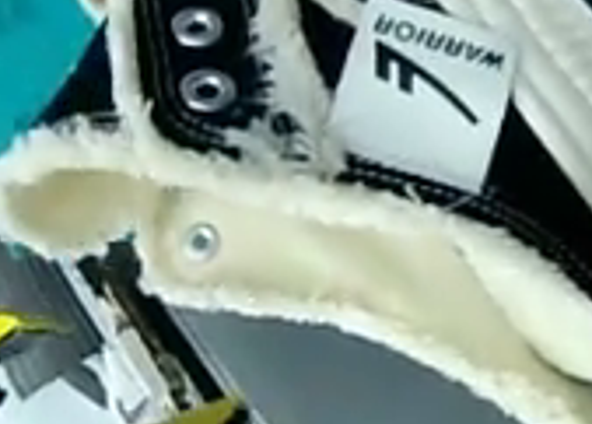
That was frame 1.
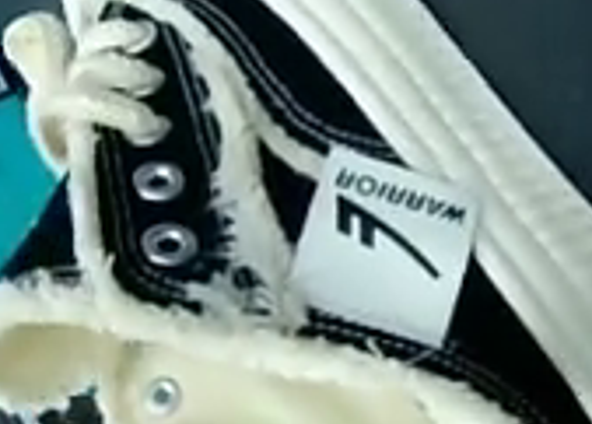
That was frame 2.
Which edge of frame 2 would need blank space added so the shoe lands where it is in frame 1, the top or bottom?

bottom

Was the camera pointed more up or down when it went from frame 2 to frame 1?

down

